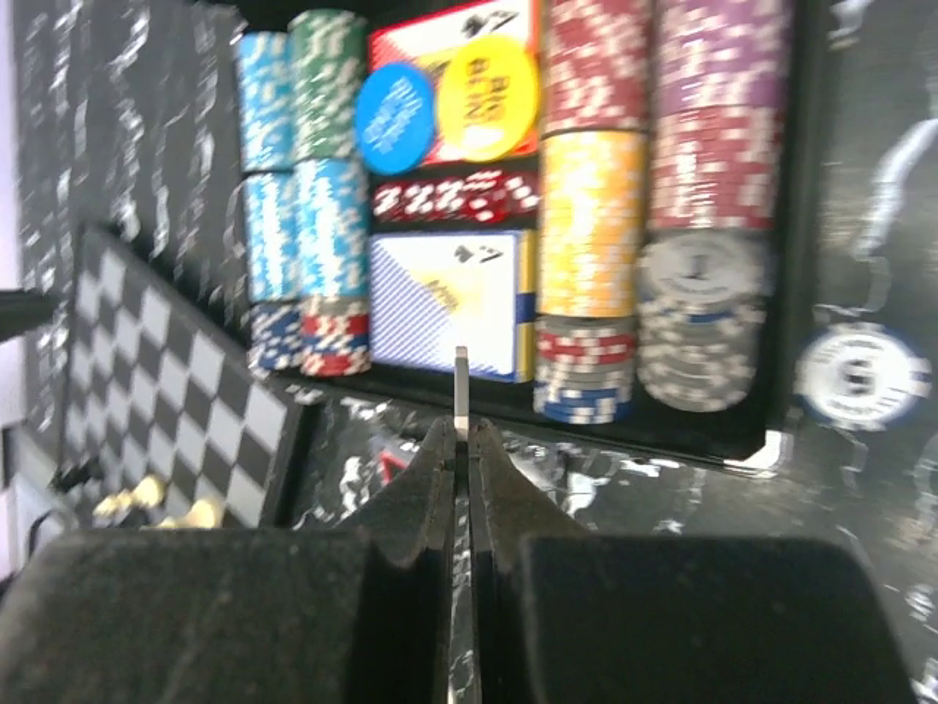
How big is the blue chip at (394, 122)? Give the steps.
Actual size ≈ 4.9 cm
Endpoints: (394, 63), (394, 173)
Size in pixels = 173 - 63 = 110 px
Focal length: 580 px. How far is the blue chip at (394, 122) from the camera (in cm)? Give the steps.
Depth = focal length * actual size / size in pixels = 580 * 4.9 / 110 = 25.8 cm
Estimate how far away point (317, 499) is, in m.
0.396
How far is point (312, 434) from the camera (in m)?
0.388
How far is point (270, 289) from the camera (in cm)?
32.0
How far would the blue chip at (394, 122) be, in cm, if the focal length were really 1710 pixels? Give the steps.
Depth = focal length * actual size / size in pixels = 1710 * 4.9 / 110 = 76.2 cm
